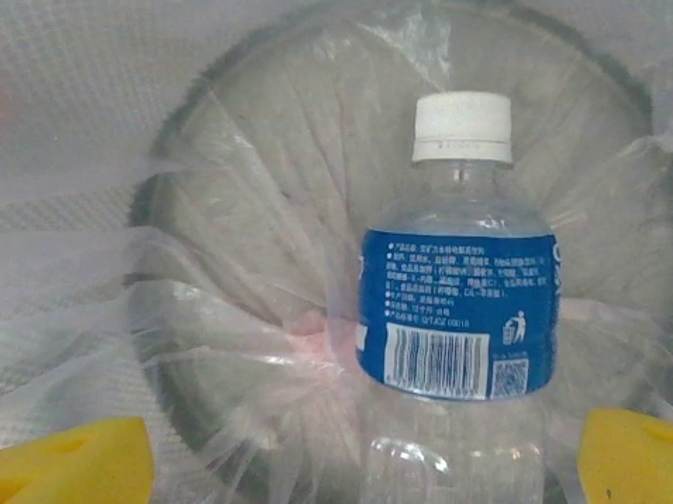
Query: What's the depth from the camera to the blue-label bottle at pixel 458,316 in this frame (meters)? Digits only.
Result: 0.153
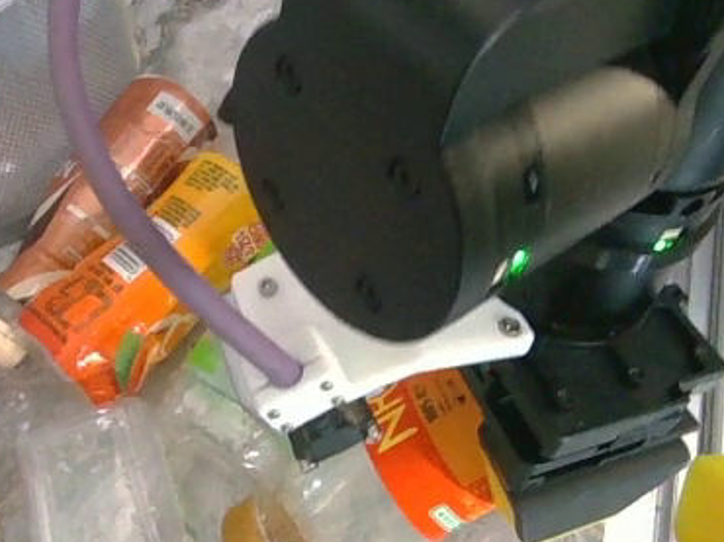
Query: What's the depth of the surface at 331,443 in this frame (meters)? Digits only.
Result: 0.202
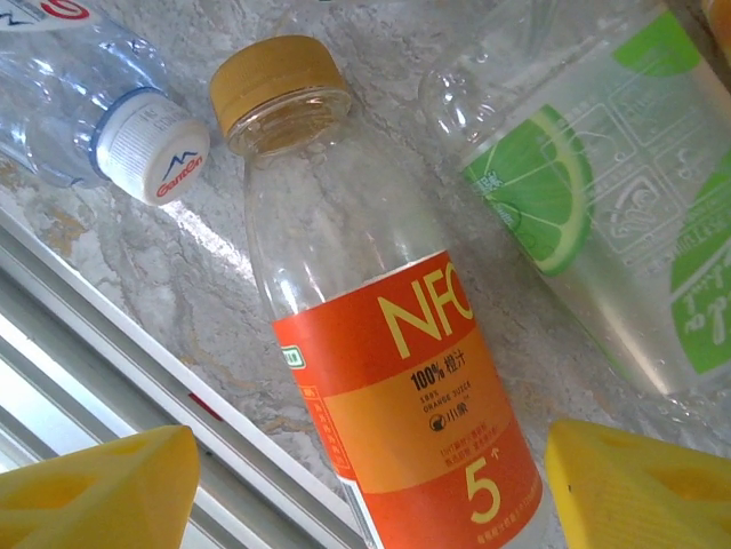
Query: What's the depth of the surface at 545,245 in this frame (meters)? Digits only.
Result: 0.111
